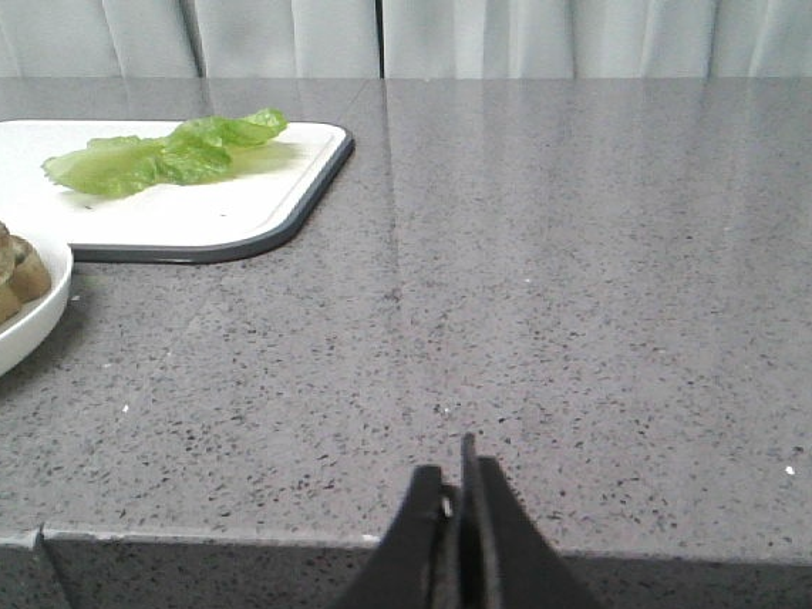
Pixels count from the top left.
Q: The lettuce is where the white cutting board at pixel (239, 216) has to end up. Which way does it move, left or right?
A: Left
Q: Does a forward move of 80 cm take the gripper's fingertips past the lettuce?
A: Yes
